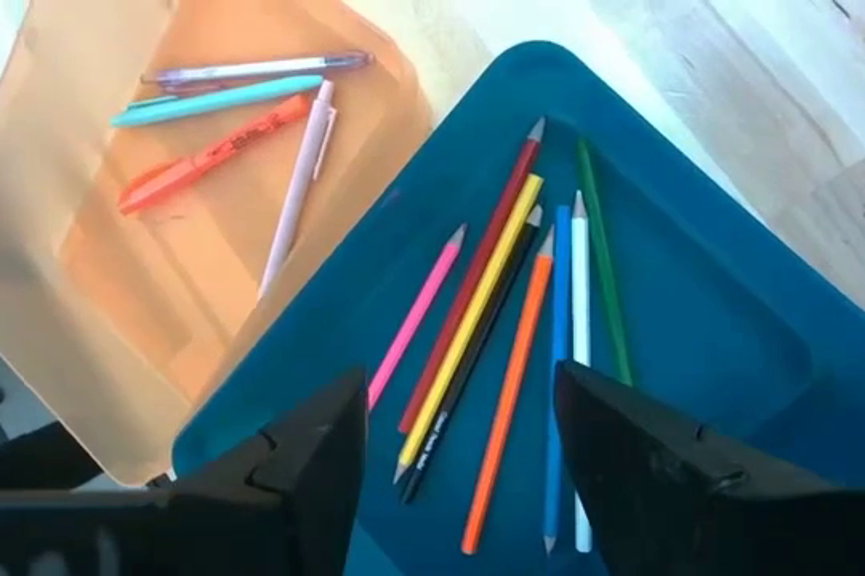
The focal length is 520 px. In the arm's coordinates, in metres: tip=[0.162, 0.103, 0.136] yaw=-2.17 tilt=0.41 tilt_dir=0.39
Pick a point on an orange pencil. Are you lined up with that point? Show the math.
Orange pencil: at (543, 263)
Where the gripper would land: (536, 291)
Offset right in the image ≈ 0.003 m
Offset up in the image ≈ 0.014 m
Image right, in the arm's axes = (cos(yaw), sin(yaw)) = (cos(-2.17), sin(-2.17)) = (-0.564, -0.826)
Image up, in the arm's axes = (-sin(yaw), cos(yaw)) = (0.826, -0.564)
Move = offset right · image right + offset up · image up = 0.003 · (-0.564, -0.826) + 0.014 · (0.826, -0.564) = (0.010, -0.010) m
New position = tip + move = (0.162, 0.103) + (0.010, -0.010) = (0.172, 0.093) m
Distance to move = √(0.010² + (-0.010)²) = 0.014 m
Lined up (within 0.02 m)? 0.014 < 0.02, so yes
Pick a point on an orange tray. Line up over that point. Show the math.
Orange tray: at (106, 296)
Where the gripper would land: (536, 291)
Offset right in the image ≈ -0.278 m
Offset up in the image ≈ -0.019 m
Image right, in the arm's axes = (cos(yaw), sin(yaw)) = (cos(-2.17), sin(-2.17)) = (-0.564, -0.826)
Image up, in the arm's axes = (-sin(yaw), cos(yaw)) = (0.826, -0.564)
Move = offset right · image right + offset up · image up = -0.278 · (-0.564, -0.826) + (-0.019) · (0.826, -0.564) = (0.141, 0.240) m
New position = tip + move = (0.162, 0.103) + (0.141, 0.240) = (0.303, 0.343) m
Distance to move = √(0.141² + 0.240²) = 0.278 m
Lined up before moving (within 0.02 m)? 0.278 ≥ 0.02, so no
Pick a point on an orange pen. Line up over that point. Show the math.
Orange pen: at (177, 175)
Where the gripper would land: (536, 291)
Offset right in the image ≈ -0.209 m
Offset up in the image ≈ 0.058 m
Image right, in the arm's axes = (cos(yaw), sin(yaw)) = (cos(-2.17), sin(-2.17)) = (-0.564, -0.826)
Image up, in the arm's axes = (-sin(yaw), cos(yaw)) = (0.826, -0.564)
Move = offset right · image right + offset up · image up = -0.209 · (-0.564, -0.826) + 0.058 · (0.826, -0.564) = (0.166, 0.140) m
New position = tip + move = (0.162, 0.103) + (0.166, 0.140) = (0.328, 0.243) m
Distance to move = √(0.166² + 0.140²) = 0.217 m
Lined up before moving (within 0.02 m)? 0.217 ≥ 0.02, so no
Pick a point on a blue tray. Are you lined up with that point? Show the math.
Blue tray: at (760, 352)
Where the gripper would land: (536, 291)
Offset right in the image ≈ 0.095 m
Offset up in the image ≈ -0.024 m
Image right, in the arm's axes = (cos(yaw), sin(yaw)) = (cos(-2.17), sin(-2.17)) = (-0.564, -0.826)
Image up, in the arm's axes = (-sin(yaw), cos(yaw)) = (0.826, -0.564)
Move = offset right · image right + offset up · image up = 0.095 · (-0.564, -0.826) + (-0.024) · (0.826, -0.564) = (-0.073, -0.065) m
New position = tip + move = (0.162, 0.103) + (-0.073, -0.065) = (0.089, 0.038) m
Distance to move = √((-0.073)² + (-0.065)²) = 0.098 m
Lined up (within 0.02 m)? 0.098 ≥ 0.02, so no
